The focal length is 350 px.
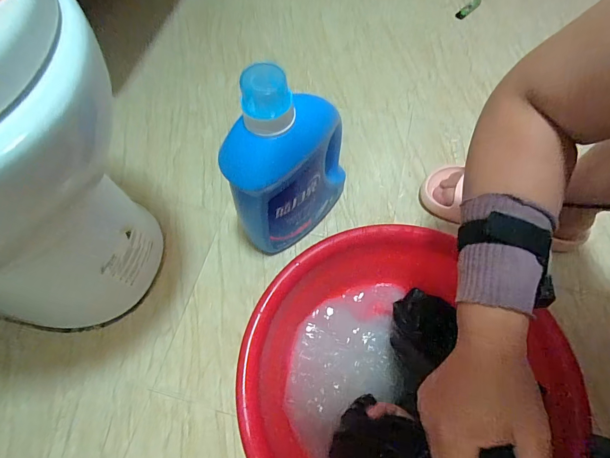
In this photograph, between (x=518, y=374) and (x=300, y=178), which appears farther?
(x=300, y=178)

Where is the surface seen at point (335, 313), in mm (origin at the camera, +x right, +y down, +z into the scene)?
(47, 128, 533)

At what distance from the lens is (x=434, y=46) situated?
0.81m

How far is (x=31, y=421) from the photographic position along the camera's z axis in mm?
499

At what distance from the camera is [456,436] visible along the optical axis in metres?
0.25

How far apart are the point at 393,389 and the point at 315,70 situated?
0.67 meters

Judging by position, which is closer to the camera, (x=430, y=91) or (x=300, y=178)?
(x=300, y=178)

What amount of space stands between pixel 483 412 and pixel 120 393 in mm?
486

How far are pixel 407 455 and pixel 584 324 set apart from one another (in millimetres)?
376

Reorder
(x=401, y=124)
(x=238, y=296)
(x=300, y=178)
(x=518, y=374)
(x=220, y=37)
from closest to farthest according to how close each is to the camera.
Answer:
1. (x=518, y=374)
2. (x=300, y=178)
3. (x=238, y=296)
4. (x=401, y=124)
5. (x=220, y=37)

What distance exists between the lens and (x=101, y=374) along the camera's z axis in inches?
20.67

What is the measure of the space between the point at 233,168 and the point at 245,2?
663mm

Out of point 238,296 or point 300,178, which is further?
point 238,296

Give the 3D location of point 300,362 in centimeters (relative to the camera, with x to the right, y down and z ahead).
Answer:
(-0.7, 19.0, 50.5)

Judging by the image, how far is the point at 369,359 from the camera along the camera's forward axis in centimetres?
49.6

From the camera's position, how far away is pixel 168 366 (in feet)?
1.76

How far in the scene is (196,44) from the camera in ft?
2.69

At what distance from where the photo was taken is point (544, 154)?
0.28 meters

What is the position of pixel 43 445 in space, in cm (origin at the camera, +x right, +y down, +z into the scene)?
(-35.7, 29.6, 48.4)

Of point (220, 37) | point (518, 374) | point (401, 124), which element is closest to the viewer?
point (518, 374)

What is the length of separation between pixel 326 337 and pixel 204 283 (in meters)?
0.22

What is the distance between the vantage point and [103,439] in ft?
1.61

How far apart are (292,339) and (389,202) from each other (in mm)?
311
